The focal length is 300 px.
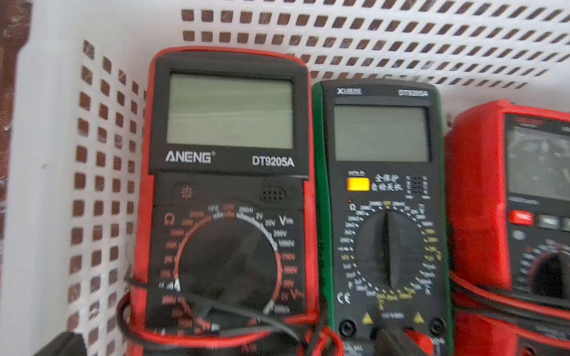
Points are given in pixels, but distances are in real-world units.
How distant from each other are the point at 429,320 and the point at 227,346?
139 mm

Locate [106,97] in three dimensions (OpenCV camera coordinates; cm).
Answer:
(-8.2, -3.5, 12.5)

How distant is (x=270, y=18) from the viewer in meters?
0.165

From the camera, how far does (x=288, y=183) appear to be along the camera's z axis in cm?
14.7

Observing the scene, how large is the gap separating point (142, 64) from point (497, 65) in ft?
0.748

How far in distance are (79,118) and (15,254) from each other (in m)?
0.052

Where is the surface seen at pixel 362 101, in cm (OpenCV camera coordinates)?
(4.8, -4.6, 20.8)

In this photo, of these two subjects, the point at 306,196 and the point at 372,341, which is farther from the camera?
the point at 372,341

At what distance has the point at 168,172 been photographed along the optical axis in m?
0.133

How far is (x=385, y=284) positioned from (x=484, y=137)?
10.4cm

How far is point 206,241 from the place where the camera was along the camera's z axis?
5.18 inches

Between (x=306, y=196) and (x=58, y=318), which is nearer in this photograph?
(x=58, y=318)

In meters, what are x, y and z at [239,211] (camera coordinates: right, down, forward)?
(-0.022, 0.015, 0.139)

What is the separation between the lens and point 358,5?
164 millimetres

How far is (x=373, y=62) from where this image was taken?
0.209 meters

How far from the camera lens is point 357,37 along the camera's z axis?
18.6 centimetres

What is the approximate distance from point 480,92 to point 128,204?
0.850 feet

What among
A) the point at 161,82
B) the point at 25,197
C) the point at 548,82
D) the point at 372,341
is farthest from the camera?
the point at 548,82

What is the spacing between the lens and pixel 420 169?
0.212m

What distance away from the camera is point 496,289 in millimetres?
192

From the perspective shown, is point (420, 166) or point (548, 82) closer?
point (420, 166)

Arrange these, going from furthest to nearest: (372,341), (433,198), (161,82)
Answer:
(433,198)
(372,341)
(161,82)

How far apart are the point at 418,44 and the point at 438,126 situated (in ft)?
0.171
